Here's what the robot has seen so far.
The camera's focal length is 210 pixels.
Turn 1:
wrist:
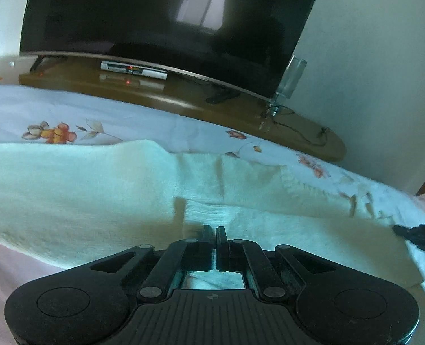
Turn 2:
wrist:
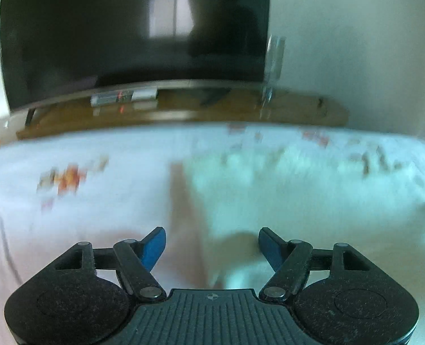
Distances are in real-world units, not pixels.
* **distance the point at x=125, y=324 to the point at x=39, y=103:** 96 cm
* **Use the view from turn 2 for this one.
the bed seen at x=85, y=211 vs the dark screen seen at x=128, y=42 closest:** the bed
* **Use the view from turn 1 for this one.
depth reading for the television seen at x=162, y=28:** 56 cm
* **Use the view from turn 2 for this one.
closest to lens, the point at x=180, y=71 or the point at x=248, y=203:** the point at x=248, y=203
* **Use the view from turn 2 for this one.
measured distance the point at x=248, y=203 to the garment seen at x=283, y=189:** 4 cm
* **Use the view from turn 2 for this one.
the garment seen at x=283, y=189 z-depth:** 20 cm
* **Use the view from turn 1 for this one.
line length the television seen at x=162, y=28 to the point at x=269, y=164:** 60 cm
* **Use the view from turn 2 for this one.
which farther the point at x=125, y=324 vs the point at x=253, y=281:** the point at x=253, y=281
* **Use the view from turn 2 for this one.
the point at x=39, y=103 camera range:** 62 cm
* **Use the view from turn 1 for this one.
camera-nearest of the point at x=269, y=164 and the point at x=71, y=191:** the point at x=71, y=191
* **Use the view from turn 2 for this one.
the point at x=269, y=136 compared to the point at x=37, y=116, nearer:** the point at x=269, y=136
